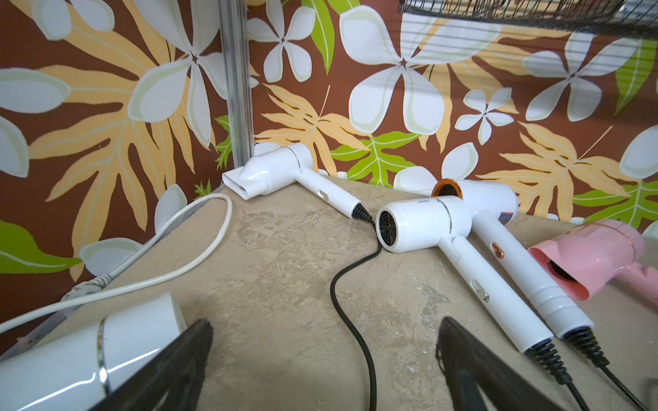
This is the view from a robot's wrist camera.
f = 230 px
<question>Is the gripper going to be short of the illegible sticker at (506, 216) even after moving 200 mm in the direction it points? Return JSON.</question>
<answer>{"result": true}</answer>
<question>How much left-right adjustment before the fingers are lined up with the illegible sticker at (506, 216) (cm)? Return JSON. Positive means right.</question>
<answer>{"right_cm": 28.2}</answer>
